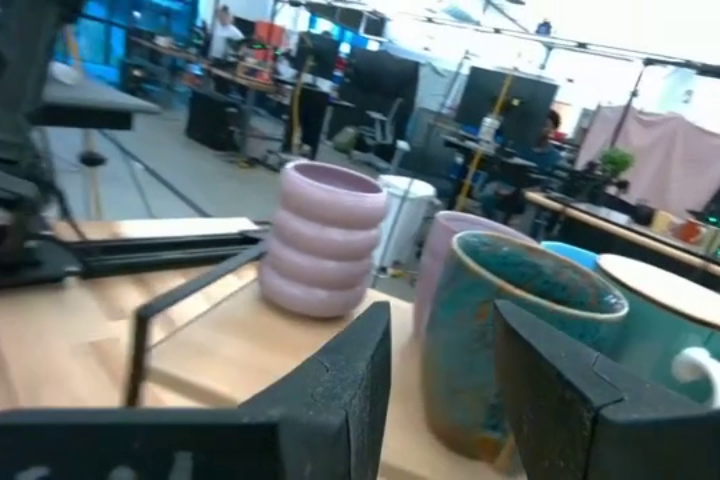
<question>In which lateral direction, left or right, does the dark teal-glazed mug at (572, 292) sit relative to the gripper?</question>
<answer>Right.</answer>
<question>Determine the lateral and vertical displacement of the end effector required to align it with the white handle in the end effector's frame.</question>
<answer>Right: 5.7 inches, down: 3.4 inches.</answer>
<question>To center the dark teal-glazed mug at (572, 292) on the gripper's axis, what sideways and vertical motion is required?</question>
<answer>Right: 3.7 inches, down: 2.6 inches.</answer>
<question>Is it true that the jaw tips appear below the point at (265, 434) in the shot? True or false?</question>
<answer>False.</answer>
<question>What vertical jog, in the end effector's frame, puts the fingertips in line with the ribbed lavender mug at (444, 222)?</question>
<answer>Down: 1.6 inches.</answer>
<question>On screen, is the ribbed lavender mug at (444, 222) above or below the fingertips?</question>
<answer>Above.</answer>
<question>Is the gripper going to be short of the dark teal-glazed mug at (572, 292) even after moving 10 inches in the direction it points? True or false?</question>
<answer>False.</answer>
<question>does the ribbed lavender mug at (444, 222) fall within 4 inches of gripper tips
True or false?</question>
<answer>False.</answer>
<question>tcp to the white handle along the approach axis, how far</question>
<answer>3.7 inches.</answer>
